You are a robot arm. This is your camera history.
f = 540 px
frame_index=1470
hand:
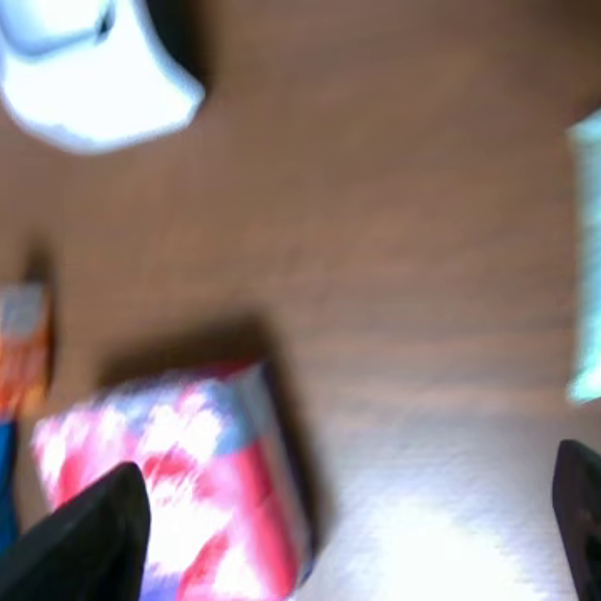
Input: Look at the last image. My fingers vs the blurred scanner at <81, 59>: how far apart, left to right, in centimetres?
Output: Left by 12.7 cm
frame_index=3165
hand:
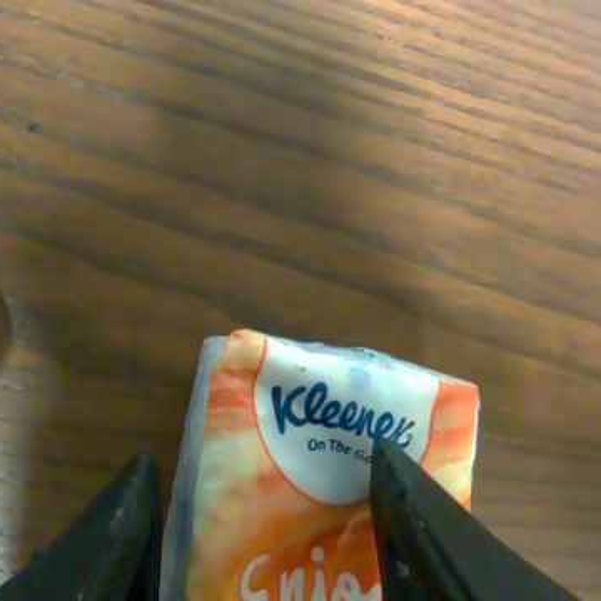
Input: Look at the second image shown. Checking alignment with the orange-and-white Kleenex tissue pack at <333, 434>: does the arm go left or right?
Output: Right
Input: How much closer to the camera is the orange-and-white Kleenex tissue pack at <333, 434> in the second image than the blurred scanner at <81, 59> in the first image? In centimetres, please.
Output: 17.2 cm
